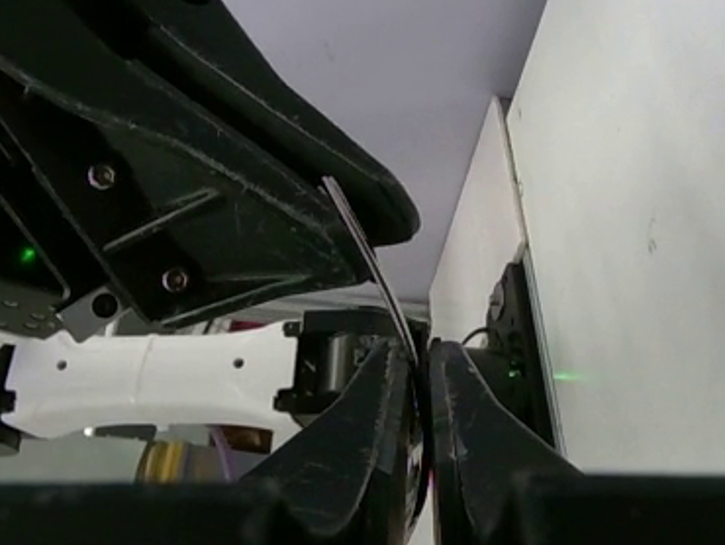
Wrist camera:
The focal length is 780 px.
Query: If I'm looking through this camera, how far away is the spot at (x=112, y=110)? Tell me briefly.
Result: It's 153 mm away.
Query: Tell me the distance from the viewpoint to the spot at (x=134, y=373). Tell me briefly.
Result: Depth: 493 mm.
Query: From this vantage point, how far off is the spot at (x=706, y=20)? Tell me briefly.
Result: 323 mm from the camera.
